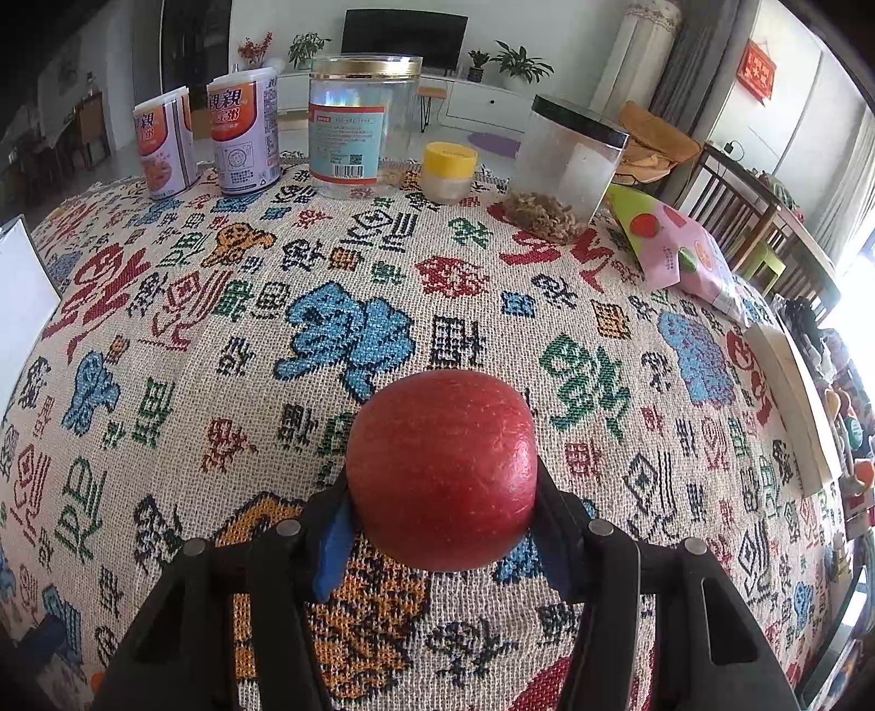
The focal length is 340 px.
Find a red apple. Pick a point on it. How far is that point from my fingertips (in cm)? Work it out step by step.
Where the fingertips would meet: pixel (445, 469), depth ~ 12.9 cm
Red apple: pixel (442, 450), depth ~ 8.2 cm
Ahead = object depth - fingertip depth = 8.2 - 12.9 = -4.7 cm
Right of the fingertips ~ -0.1 cm
Down from the fingertips ~ -1.8 cm
Distance = sqrt(ahead**2 + right**2 + down**2) = sqrt((-4.7)**2 + (-0.1)**2 + (-1.8)**2) = 5.0 cm
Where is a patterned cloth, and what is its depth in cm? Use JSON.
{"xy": [208, 359], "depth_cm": 14.6}
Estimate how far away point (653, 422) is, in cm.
17.5
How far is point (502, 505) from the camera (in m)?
0.083
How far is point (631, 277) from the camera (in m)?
0.259
